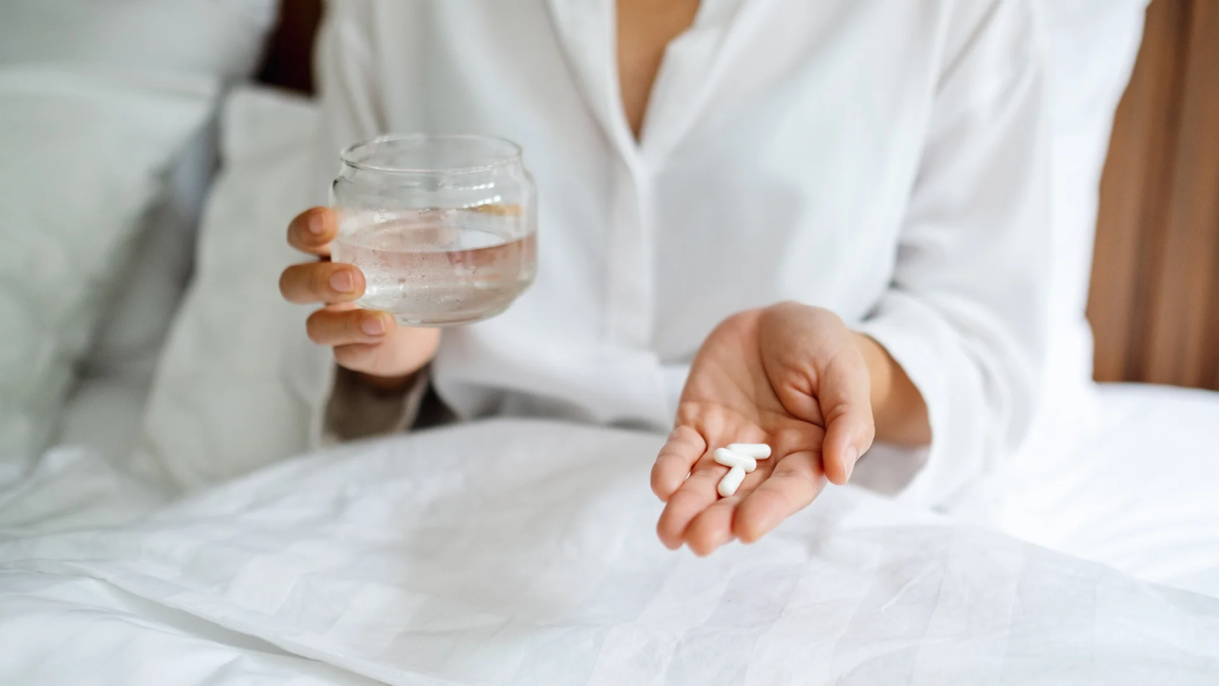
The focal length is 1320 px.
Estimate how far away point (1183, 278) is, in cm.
84.7
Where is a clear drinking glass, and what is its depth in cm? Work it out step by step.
Pixel: (438, 227)
Endpoints: (333, 185), (535, 266)
Apparent size = √((535 − 333)² + (266 − 185)²) = 218 px
True size ≈ 9.2 cm
Distance from the camera = focal length × true size ÷ apparent size = 1320 × 9.2 ÷ 218 = 55.7 cm
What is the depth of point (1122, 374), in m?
0.908
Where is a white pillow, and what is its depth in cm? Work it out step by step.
Pixel: (237, 307)
Endpoints: (204, 483), (277, 95)
Apparent size = √((277 − 204)² + (483 − 95)²) = 395 px
True size ≈ 24.7 cm
Distance from the camera = focal length × true size ÷ apparent size = 1320 × 24.7 ÷ 395 = 82.5 cm
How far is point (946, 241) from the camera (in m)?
0.717
